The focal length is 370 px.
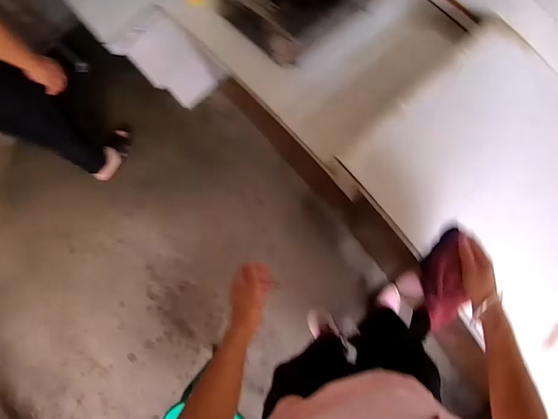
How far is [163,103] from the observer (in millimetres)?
1634

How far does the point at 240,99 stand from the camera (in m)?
1.609

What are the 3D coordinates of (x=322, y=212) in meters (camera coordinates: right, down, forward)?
(0.174, 0.011, 1.468)

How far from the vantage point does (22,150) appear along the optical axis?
1482 millimetres

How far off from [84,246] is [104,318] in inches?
14.14

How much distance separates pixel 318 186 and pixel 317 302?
1.504 feet

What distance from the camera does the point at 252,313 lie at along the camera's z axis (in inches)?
21.01

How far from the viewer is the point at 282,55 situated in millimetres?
900

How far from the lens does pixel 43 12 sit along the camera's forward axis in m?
1.297

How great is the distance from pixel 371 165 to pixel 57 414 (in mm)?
1841

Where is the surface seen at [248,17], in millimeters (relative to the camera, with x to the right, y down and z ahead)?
(-69, -513, 893)

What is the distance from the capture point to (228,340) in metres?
0.501

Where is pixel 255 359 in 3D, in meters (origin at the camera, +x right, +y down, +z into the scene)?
(-0.084, 0.597, 1.393)

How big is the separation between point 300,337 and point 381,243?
46.9 centimetres

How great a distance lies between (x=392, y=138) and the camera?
26.79 inches

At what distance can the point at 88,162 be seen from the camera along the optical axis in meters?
1.584
